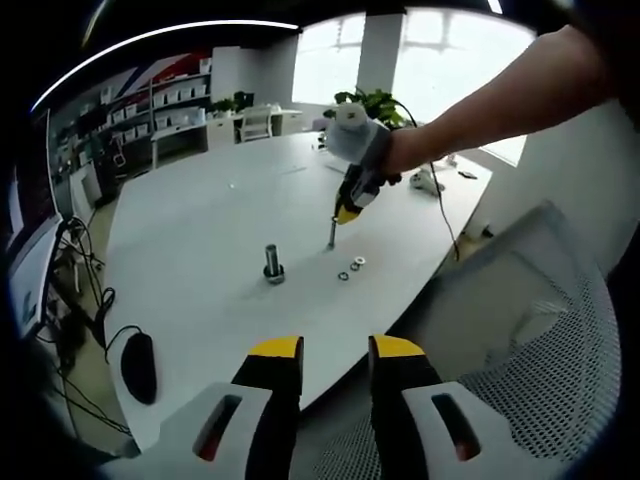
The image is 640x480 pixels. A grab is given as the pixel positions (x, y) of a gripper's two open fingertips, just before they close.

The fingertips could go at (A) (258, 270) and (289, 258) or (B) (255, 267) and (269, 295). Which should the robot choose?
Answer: A

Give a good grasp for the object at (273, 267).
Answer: [[258, 266], [287, 259]]

